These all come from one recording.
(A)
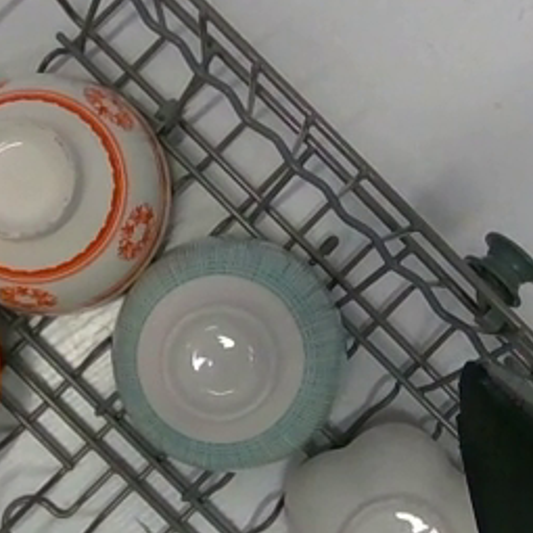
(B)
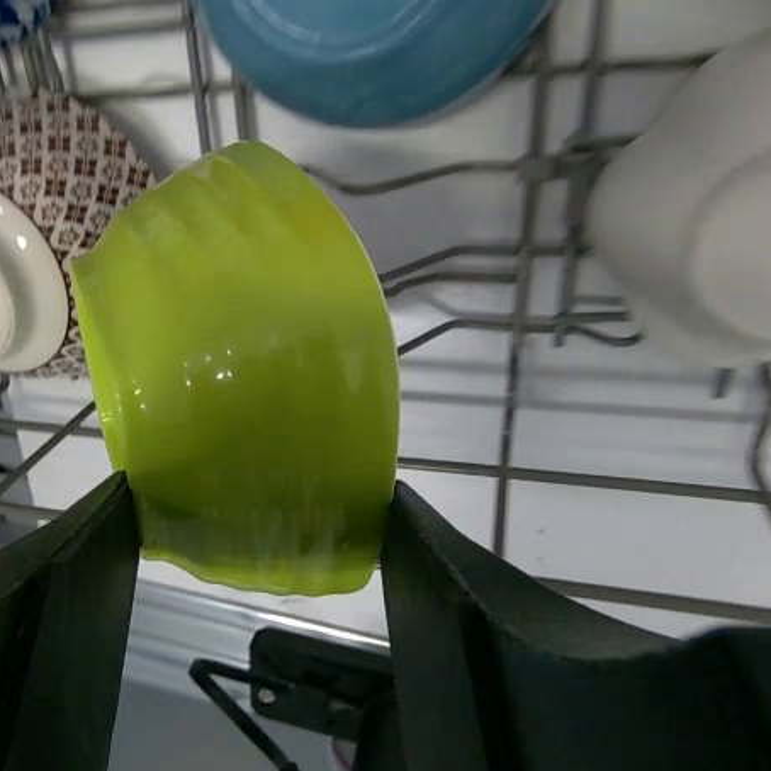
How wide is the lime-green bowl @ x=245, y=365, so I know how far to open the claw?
2.4 inches
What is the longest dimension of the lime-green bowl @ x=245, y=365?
3.8 inches
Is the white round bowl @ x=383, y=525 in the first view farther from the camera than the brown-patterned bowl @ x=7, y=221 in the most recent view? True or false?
true
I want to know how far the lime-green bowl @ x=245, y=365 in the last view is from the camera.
4.8 inches
